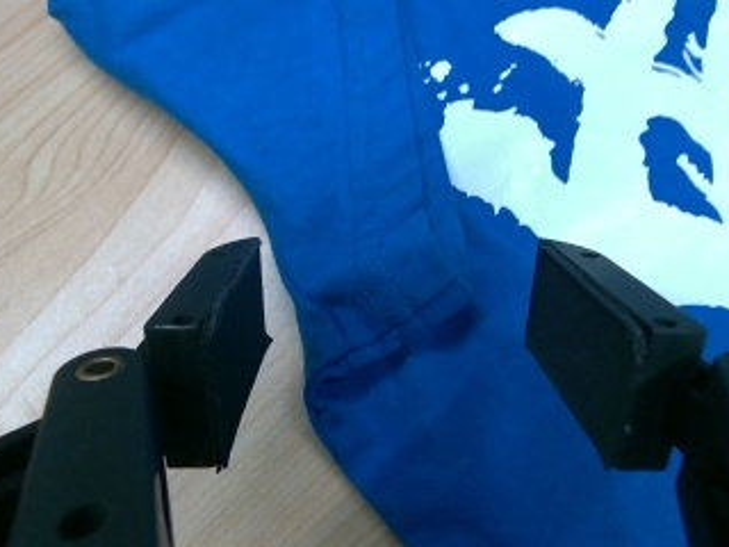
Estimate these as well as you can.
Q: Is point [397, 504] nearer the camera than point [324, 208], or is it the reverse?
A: Point [397, 504] is the nearer one.
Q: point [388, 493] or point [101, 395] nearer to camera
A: The closer one is point [101, 395].
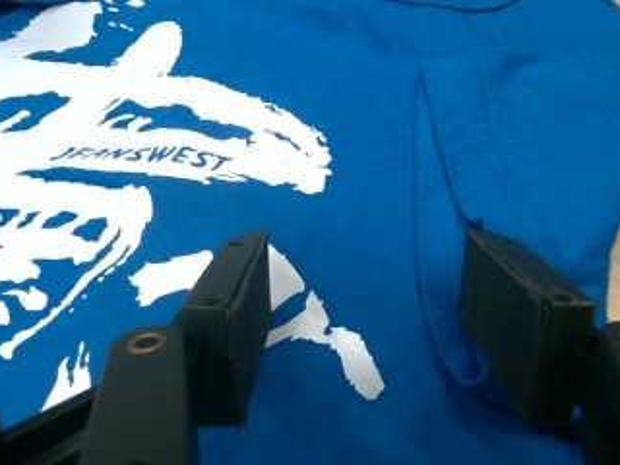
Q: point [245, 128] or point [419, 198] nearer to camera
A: The closer one is point [419, 198].
